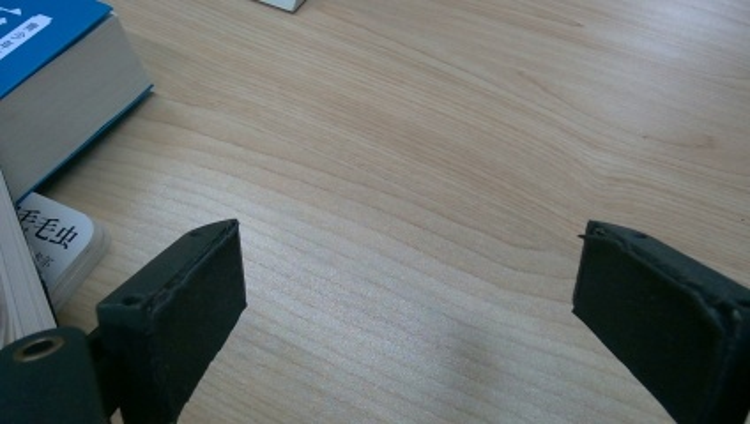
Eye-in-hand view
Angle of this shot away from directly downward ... 29°
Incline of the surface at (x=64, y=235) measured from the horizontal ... 3°
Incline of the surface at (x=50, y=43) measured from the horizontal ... 3°
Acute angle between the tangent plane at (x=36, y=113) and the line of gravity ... 3°
